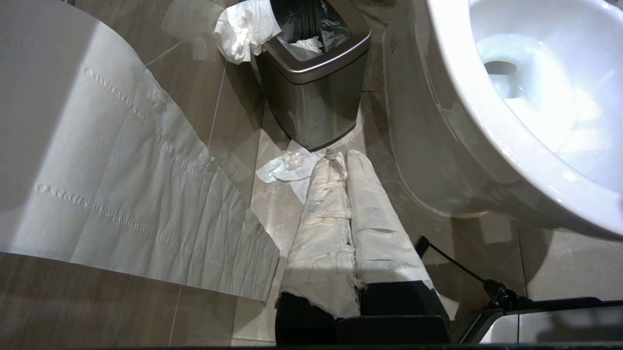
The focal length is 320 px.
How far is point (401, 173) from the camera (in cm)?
75.4
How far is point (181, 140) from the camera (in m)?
0.211
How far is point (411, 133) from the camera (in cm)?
65.2
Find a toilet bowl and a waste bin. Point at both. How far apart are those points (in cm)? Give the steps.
Toilet bowl: at (504, 67), depth ≈ 57.8 cm
Waste bin: at (312, 85), depth ≈ 54.8 cm
Difference in the image plane ≈ 36.0 cm
Depth difference = 57.8 − 54.8 = 3.0 cm
Total distance = √(difference in the image plane² + depth difference²) = √(36.0² + 3.0²) = 36.1 cm
